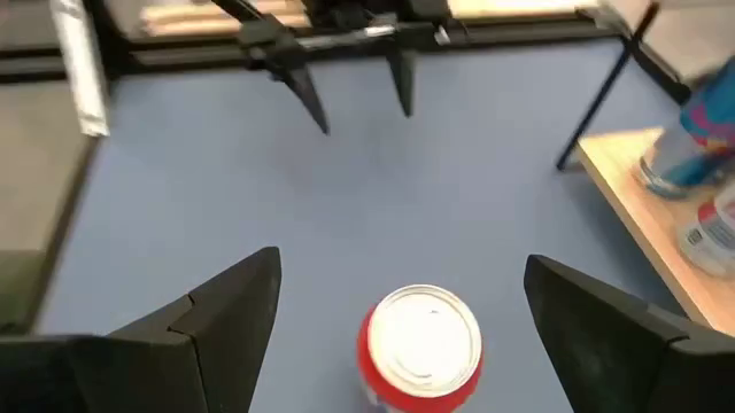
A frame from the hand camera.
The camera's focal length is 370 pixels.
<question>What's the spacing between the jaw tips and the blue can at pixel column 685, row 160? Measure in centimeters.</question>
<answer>Close to 32.0cm.</answer>
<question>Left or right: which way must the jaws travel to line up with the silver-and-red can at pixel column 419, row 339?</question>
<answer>Easy: right.</answer>
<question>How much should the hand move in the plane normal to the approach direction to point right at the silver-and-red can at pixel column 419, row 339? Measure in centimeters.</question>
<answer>Move 1.3cm to the right and 7.2cm down.</answer>
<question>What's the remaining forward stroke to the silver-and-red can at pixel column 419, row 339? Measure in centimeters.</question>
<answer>That'd be 5.6cm.</answer>
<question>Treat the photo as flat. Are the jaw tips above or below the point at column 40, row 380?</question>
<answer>In the photo, the jaw tips are above the point at column 40, row 380.</answer>
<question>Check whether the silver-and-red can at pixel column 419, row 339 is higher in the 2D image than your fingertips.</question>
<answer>No.</answer>
